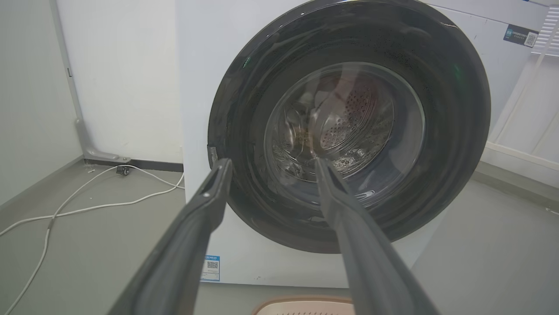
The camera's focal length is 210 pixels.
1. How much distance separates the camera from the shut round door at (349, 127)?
around 45.3 cm
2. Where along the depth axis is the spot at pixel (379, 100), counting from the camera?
around 41.7 cm
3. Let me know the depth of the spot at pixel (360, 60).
around 35.1 cm
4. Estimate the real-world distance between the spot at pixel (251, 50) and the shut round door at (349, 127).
around 25.2 cm
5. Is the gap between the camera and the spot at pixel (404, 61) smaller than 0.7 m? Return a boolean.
true
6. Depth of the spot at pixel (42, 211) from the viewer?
around 85.7 cm
